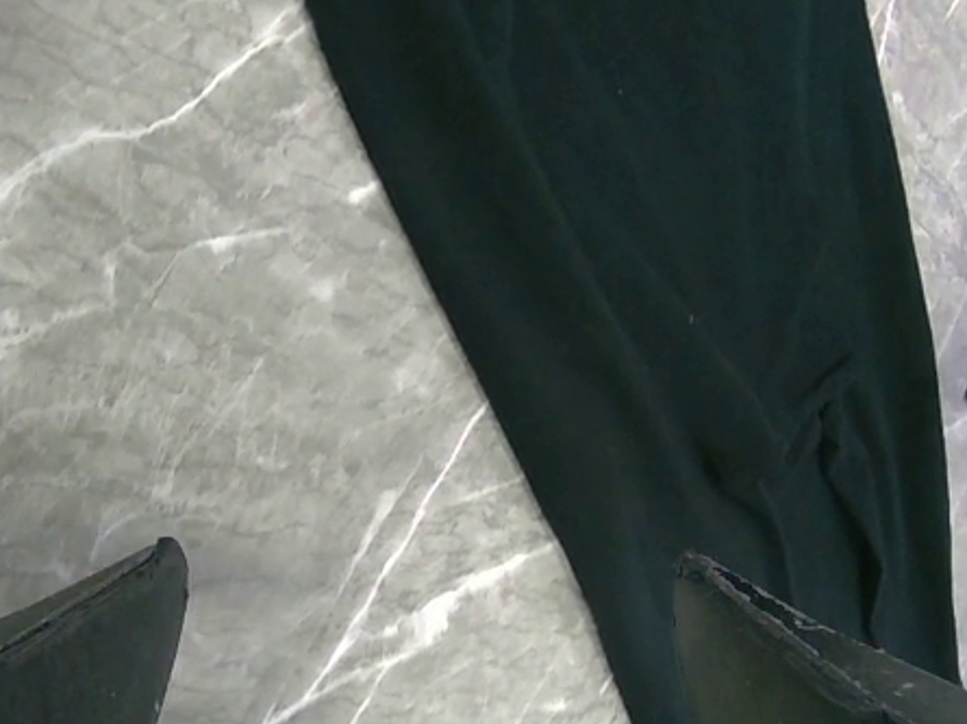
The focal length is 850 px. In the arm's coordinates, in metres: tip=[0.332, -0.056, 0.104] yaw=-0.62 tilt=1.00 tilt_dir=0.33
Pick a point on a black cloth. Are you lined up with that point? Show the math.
Black cloth: pixel (629, 138)
Where the gripper would land if lowered straight down: (197, 501)
Gap right in the picture ~ 0.155 m
Gap up in the picture ~ 0.115 m
Picture right, in the arm's axes = (cos(yaw), sin(yaw)) = (cos(-0.62), sin(-0.62)) = (0.814, -0.581)
Picture up, in the arm's axes = (-sin(yaw), cos(yaw)) = (0.581, 0.814)
Move = gap right * picture right + gap up * picture up = 0.155 * (0.814, -0.581) + 0.115 * (0.581, 0.814) = (0.193, 0.004) m
New position = tip + move = (0.332, -0.056) + (0.193, 0.004) = (0.525, -0.052) m
Distance to move = sqrt(0.193**2 + 0.004**2) = 0.193 m
Lined up (within 0.02 m)? 0.193 >= 0.02, so no
